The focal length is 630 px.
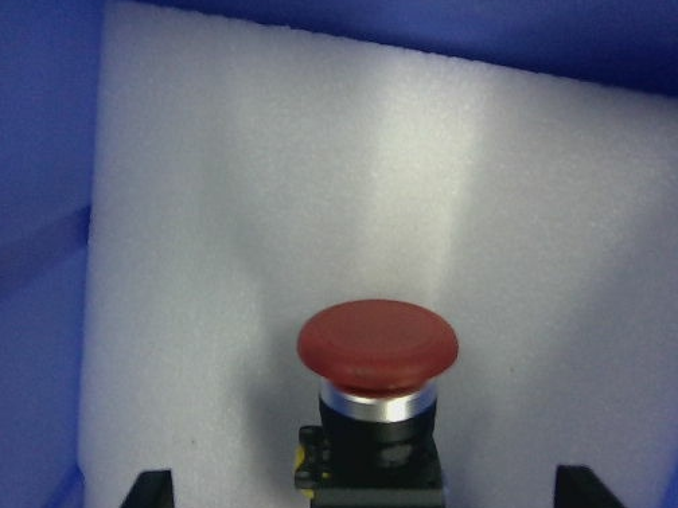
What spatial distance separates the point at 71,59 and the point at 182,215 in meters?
0.047

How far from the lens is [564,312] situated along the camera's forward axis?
0.571ft

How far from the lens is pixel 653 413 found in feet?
0.594

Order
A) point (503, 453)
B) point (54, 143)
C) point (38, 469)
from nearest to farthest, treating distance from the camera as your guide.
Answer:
point (54, 143), point (38, 469), point (503, 453)

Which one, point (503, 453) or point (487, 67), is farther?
point (503, 453)

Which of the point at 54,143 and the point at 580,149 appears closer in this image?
the point at 54,143

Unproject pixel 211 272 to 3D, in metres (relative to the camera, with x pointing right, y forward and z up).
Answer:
(-0.035, 0.173, -0.005)

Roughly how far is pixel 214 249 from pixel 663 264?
0.121 metres

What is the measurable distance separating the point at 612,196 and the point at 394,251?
0.190ft

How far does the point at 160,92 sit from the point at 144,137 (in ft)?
0.042

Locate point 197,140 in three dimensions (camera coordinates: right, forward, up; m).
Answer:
(-0.037, 0.164, 0.030)

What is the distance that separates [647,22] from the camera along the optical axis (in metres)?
0.132

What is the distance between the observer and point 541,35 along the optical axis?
144mm

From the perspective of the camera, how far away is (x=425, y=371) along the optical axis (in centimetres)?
14.9

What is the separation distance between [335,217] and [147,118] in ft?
0.183

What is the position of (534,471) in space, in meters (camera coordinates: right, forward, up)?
(0.058, 0.187, -0.064)

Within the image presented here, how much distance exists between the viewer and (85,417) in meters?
0.184

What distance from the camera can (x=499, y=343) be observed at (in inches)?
6.97

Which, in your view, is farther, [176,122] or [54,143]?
[176,122]

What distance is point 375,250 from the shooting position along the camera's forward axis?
0.171 m

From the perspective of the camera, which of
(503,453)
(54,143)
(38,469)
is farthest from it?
(503,453)

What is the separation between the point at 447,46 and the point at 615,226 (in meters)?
0.065

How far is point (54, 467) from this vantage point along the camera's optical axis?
172 mm
